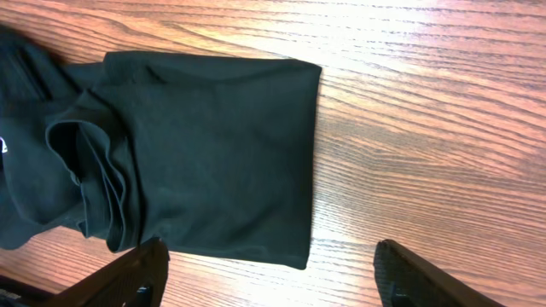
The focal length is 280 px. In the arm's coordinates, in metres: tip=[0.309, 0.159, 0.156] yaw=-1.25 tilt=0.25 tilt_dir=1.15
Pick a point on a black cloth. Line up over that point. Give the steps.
Black cloth: at (158, 140)
Where the gripper would land: (305, 145)
Gap right in the image ≈ -0.142 m
Gap up in the image ≈ 0.000 m
Image right, in the arm's axes = (cos(yaw), sin(yaw)) = (cos(-1.25), sin(-1.25)) = (0.315, -0.949)
Image up, in the arm's axes = (-sin(yaw), cos(yaw)) = (0.949, 0.315)
Move = gap right · image right + gap up · image up = -0.142 · (0.315, -0.949) + 0.000 · (0.949, 0.315) = (-0.045, 0.135) m
Goal = tip + move = (0.309, 0.159) + (-0.045, 0.135) = (0.264, 0.294) m
Distance to move = √((-0.045)² + 0.135²) = 0.142 m
Lined up before the move (within 0.02 m)? 0.142 ≥ 0.02, so no
